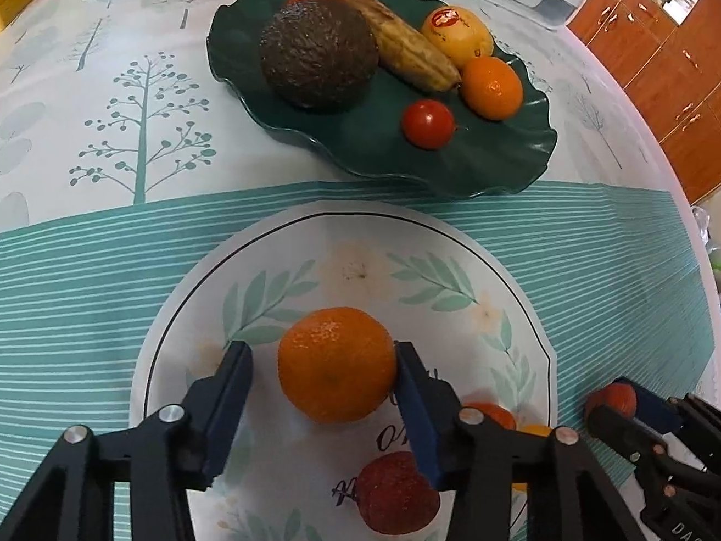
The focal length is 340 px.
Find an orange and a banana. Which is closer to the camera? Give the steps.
Orange: at (337, 363), depth ~ 9.8 cm
Banana: at (401, 43), depth ~ 16.5 cm
Comparison: 9.8 < 16.5
Closer: orange
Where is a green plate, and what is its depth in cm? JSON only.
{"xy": [373, 156], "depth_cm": 15.2}
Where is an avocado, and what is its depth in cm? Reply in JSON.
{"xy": [318, 53], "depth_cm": 12.9}
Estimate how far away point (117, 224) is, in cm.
13.7
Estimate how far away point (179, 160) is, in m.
0.154
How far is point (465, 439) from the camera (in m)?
0.067
